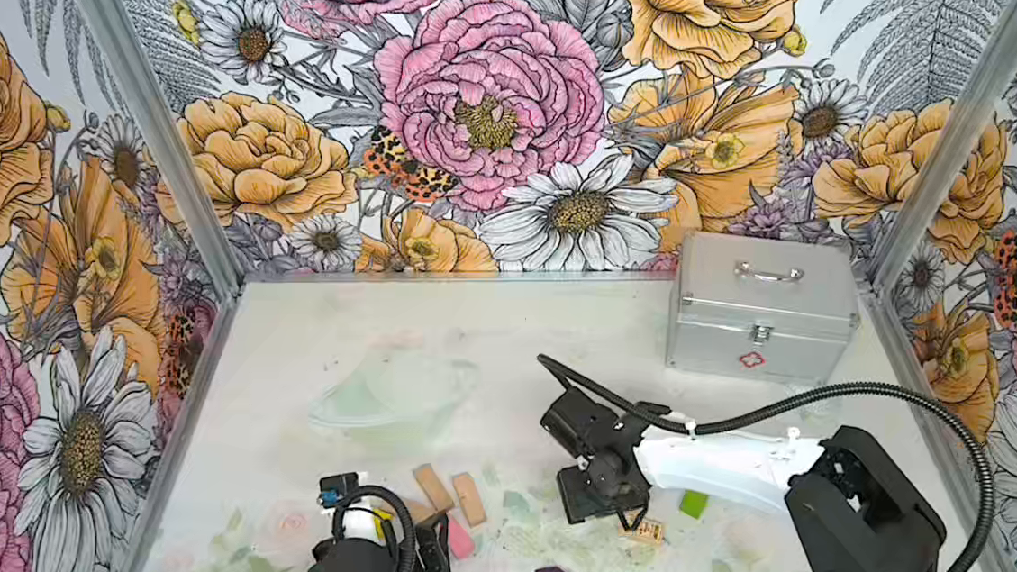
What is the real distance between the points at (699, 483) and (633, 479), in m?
0.083
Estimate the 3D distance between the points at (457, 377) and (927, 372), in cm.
79.4
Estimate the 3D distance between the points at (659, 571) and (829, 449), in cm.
42.1
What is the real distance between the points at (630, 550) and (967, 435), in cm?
49.6
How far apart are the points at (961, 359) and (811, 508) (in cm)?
74.2
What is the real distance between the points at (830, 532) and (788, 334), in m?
0.564
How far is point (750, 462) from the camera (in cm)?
57.1
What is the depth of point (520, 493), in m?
0.971
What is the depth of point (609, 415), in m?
0.766
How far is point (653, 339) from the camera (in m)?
1.114
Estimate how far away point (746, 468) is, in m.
0.571
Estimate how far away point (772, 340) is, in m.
1.012
